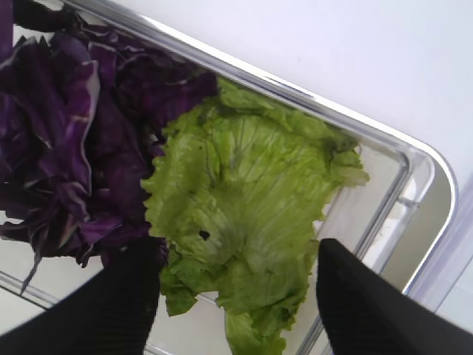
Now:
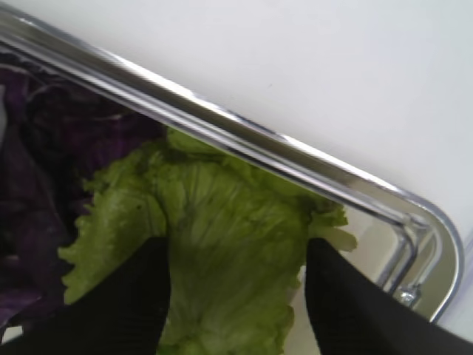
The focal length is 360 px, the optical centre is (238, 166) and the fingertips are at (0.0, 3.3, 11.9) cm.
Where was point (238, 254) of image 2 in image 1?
[275, 186]
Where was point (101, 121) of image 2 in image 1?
[171, 86]
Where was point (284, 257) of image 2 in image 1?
[312, 189]
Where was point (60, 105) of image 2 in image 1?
[141, 73]
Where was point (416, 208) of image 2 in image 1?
[415, 145]
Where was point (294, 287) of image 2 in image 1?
[319, 219]
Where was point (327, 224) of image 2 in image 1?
[346, 163]
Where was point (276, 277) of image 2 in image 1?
[305, 205]
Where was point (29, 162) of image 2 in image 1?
[119, 115]
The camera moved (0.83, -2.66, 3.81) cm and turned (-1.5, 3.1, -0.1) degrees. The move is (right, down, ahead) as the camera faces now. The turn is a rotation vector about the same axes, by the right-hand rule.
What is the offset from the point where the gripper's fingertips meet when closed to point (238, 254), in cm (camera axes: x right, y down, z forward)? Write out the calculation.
Match in image 1: (275, 186)
Lens distortion: small
Corrected for the turn = (275, 186) rotated by (1.5, -3.1, 0.1) degrees = (255, 177)
Disparity in y = 177 - 254 = -77 px
Pixels from centre = 177 - 166 = 11 px
Depth = (focal length × move down - pixels from centre × move ahead) / disparity = (360 × (-2.66) - 11 × 3.81) / (-77) = (-957.6 - 41.91) / (-77) = -999.51 / (-77) = 13.0 cm
Right of the camera = (x - centre x) × depth / focal length = (238 - 238) × 13.0 / 360 = 0.0 cm
Down from the camera = (y - centre y) × depth / focal length = (254 - 166) × 13.0 / 360 = 3.2 cm
From the fingertips = (right, down, depth) - fingertips = (0.0, 3.2, 13.0) - (0.0, 3.3, 11.9) = (0.0, -0.1, 1.1) cm
Between the fingers? maybe
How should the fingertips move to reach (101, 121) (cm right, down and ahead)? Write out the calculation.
Match in image 1: (171, 86)
Lens distortion: small
Corrected for the turn = (171, 86) rotated by (1.5, -3.1, 0.1) degrees = (150, 75)
Disparity in x = 150 - 101 = 49 px
Pixels from centre = 150 - 238 = -88 px
Depth = (focal length × move right - pixels from centre × move ahead) / disparity = (360 × 0.83 - (-88) × 3.81) / 49 = (298.8 - (-335.28)) / 49 = 634.08 / 49 = 12.9 cm
Right of the camera = (x - centre x) × depth / focal length = (101 - 238) × 12.9 / 360 = -4.9 cm
Down from the camera = (y - centre y) × depth / focal length = (121 - 166) × 12.9 / 360 = -1.6 cm
From the fingertips = (right, down, depth) - fingertips = (-4.9, -1.6, 12.9) - (0.0, 3.3, 11.9) = (-4.9, -4.9, 1.0) cm
Between the fingers? no
